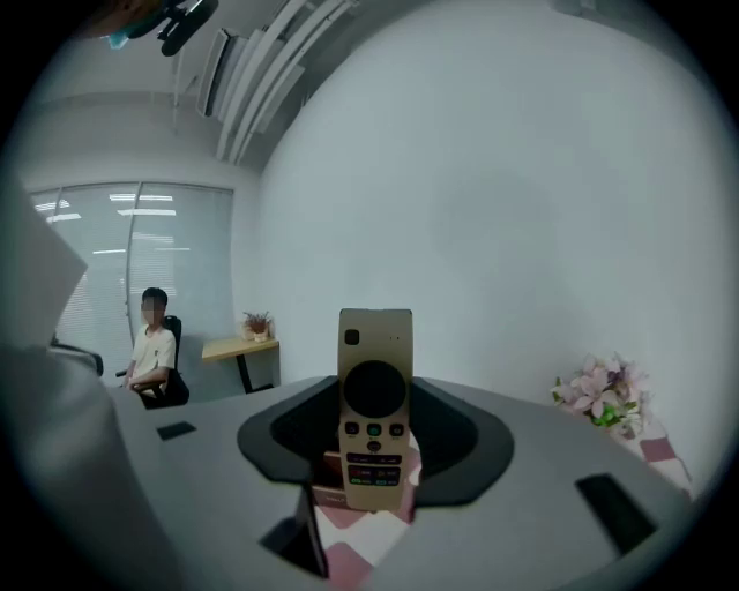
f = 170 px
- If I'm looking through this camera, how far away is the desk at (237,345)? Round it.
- Approximately 121 centimetres.
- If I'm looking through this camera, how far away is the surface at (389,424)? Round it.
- Approximately 10 centimetres.
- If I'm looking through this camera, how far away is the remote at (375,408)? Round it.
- Approximately 10 centimetres.
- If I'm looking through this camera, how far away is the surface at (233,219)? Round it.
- Approximately 150 centimetres.
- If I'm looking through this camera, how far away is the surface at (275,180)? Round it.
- Approximately 121 centimetres.
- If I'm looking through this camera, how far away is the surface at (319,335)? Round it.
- Approximately 82 centimetres.
